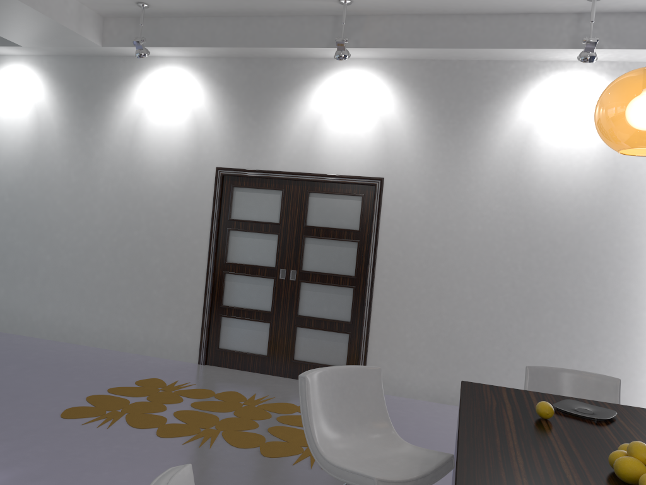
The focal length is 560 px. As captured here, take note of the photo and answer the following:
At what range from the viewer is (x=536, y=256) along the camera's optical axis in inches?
197

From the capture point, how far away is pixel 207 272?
5.81 m

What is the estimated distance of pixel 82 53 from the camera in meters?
6.16

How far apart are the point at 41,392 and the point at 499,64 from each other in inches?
190

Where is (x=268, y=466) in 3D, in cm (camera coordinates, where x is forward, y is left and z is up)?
(345, 34, -138)

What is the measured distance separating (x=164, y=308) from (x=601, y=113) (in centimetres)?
488

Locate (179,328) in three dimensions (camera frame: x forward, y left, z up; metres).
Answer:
(5.90, 1.51, -0.90)

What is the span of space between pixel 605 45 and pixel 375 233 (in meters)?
2.52

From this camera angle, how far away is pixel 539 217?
502cm

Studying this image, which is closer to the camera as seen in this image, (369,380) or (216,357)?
(369,380)

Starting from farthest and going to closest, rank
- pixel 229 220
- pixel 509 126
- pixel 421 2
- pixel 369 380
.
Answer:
pixel 229 220
pixel 509 126
pixel 421 2
pixel 369 380

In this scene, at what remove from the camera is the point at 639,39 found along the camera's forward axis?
4562 mm

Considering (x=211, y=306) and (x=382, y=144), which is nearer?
(x=382, y=144)

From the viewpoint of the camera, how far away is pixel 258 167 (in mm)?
5701

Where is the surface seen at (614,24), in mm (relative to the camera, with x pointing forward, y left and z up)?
(4611, -2400, 1797)

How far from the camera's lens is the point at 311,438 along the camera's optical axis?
2477mm

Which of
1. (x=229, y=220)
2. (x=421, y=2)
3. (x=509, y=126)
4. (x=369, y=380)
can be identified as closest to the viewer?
(x=369, y=380)

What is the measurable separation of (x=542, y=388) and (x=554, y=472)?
1631 millimetres

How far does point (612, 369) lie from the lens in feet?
15.9

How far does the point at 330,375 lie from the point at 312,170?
10.4ft

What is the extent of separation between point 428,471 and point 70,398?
3.13m

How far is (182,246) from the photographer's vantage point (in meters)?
5.91

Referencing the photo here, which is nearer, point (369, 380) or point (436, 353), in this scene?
point (369, 380)
